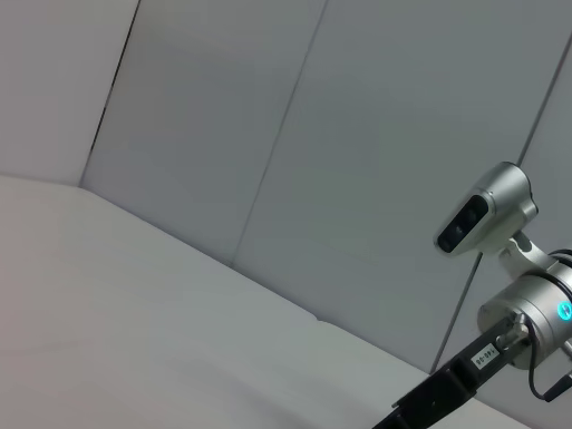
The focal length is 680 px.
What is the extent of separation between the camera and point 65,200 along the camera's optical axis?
117.2 cm

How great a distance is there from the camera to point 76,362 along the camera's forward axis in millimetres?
590

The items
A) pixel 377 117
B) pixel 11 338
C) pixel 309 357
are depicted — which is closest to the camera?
pixel 11 338

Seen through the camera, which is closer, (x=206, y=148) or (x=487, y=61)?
(x=487, y=61)

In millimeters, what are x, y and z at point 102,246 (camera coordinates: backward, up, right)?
(-981, -46, -263)

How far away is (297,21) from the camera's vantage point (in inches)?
42.82

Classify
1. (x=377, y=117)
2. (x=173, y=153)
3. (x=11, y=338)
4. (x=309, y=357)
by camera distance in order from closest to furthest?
(x=11, y=338) → (x=309, y=357) → (x=377, y=117) → (x=173, y=153)

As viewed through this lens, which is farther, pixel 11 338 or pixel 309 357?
pixel 309 357

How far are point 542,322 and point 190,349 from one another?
14.52 inches

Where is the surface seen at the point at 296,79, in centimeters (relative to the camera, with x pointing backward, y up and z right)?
(-108.2, 21.4, 1.6)

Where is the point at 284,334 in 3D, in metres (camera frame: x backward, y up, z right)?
(-0.879, -0.157, -0.001)

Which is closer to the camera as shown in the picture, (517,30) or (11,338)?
(11,338)

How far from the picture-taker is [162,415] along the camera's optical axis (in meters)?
0.551

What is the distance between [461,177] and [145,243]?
1.629 feet

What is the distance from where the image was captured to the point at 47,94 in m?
1.184

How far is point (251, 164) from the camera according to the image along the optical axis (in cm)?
111.9

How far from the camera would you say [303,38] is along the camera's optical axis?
3.540 feet

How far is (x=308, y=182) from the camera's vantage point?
3.471 ft

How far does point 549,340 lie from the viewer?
0.490 meters

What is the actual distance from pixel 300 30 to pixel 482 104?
325 mm

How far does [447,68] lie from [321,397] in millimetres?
499

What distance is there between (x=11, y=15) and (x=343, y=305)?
686 millimetres

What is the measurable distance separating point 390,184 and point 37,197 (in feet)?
1.872
